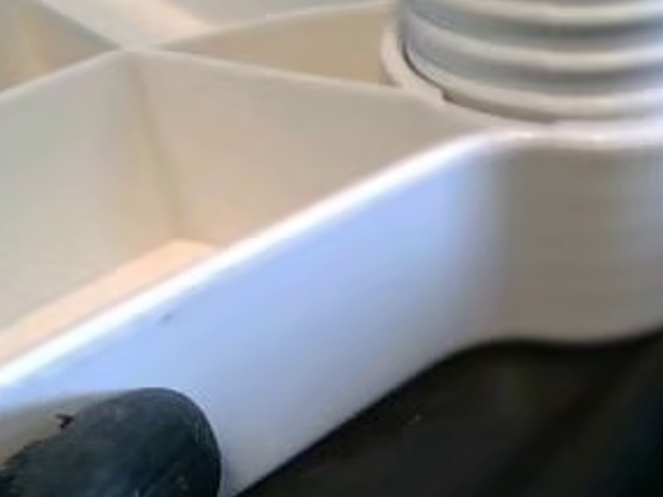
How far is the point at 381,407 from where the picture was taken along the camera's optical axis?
12.2 centimetres

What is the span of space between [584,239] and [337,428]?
39 millimetres

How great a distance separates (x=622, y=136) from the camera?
108 mm

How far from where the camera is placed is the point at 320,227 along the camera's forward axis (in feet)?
0.326

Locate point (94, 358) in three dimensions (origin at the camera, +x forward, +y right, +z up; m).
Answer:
(0.091, -0.022, -0.010)

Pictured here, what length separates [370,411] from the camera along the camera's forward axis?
0.400 feet

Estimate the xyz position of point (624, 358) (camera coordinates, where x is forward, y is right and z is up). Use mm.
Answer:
(124, 40, -15)

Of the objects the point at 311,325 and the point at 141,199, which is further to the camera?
the point at 141,199

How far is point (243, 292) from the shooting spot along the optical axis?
0.098 metres

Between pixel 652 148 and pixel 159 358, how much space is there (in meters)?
0.060

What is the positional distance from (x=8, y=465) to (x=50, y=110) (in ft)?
0.249

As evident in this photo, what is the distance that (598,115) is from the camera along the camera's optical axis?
10.9 centimetres

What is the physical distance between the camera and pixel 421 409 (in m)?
0.122

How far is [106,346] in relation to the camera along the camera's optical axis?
0.091m

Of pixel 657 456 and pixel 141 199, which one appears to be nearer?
pixel 657 456

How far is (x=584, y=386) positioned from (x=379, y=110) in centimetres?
4.4

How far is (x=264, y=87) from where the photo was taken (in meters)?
0.132

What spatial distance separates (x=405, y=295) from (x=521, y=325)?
23 mm

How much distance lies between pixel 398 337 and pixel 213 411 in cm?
2.6

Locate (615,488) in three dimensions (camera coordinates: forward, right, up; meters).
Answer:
(0.103, 0.032, -0.027)
